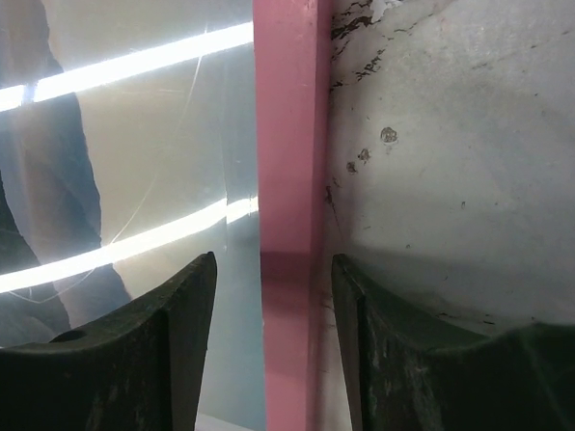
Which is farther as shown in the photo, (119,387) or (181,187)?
(181,187)

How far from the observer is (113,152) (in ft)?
0.657

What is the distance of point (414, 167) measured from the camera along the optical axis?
0.117 meters

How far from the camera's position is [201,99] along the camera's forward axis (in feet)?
0.529

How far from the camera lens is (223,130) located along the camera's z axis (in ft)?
0.526

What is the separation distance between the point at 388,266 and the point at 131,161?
0.457 feet

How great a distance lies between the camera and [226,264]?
185mm

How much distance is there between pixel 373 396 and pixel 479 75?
8.2 centimetres

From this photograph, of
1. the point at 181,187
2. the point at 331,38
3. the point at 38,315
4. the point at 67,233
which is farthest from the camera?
the point at 38,315

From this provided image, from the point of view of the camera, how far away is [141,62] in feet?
0.565

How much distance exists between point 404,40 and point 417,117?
0.022 m

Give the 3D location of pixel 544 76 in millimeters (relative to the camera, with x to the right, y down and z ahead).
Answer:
(60, -32, 87)

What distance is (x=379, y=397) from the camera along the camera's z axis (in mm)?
70

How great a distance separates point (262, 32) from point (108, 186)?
13.3 cm

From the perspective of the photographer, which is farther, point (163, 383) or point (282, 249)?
point (282, 249)

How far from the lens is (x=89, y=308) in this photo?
0.824 ft

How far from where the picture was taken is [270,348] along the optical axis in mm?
161

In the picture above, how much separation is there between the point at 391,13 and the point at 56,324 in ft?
0.945

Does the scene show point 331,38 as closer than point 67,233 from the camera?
Yes

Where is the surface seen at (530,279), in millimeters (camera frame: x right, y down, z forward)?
(66, 17, 102)

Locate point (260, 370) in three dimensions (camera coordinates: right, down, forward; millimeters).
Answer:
(-14, 81, 196)

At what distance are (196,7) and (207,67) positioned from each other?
0.075 feet

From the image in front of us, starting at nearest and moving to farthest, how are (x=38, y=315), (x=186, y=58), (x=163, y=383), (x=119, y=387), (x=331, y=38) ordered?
(x=119, y=387), (x=163, y=383), (x=331, y=38), (x=186, y=58), (x=38, y=315)
